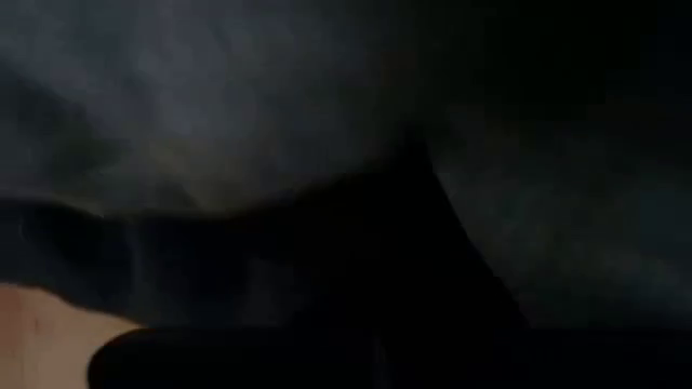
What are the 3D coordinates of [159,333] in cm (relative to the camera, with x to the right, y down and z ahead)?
(-1.9, 1.4, 3.5)

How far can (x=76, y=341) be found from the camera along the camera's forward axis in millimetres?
166

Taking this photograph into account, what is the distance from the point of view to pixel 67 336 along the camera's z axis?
167mm

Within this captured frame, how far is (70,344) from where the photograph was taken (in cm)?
16.7

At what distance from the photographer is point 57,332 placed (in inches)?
6.62

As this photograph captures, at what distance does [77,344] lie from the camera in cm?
16.6

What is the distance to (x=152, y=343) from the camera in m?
0.035

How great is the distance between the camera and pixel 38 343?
17.0cm

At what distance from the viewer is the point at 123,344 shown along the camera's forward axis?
35mm

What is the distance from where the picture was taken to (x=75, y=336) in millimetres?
166
